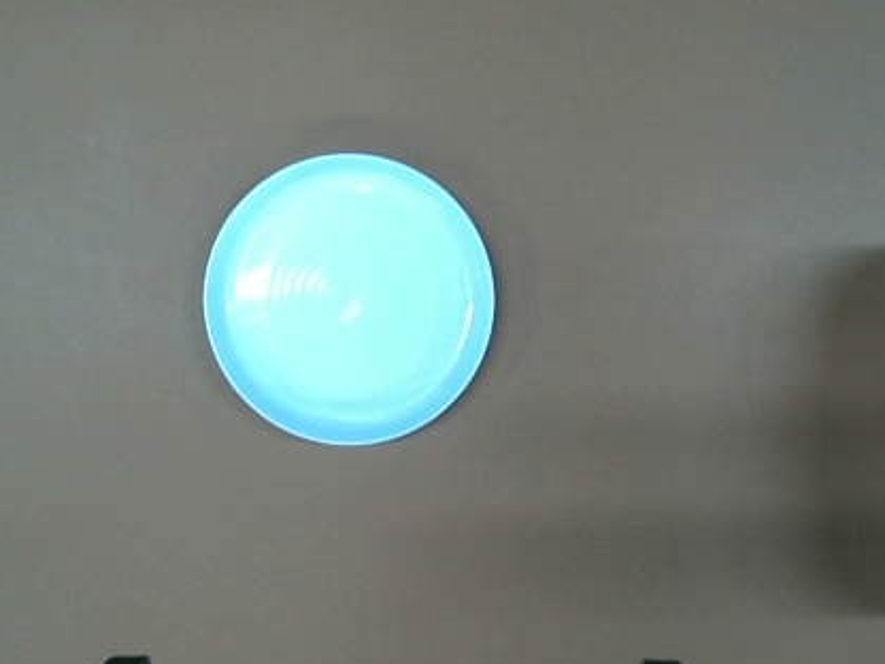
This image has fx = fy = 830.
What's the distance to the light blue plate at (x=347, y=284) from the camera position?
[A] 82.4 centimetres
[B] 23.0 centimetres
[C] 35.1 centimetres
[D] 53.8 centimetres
D
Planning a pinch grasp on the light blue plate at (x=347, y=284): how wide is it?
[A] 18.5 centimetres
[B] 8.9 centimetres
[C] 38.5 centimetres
A
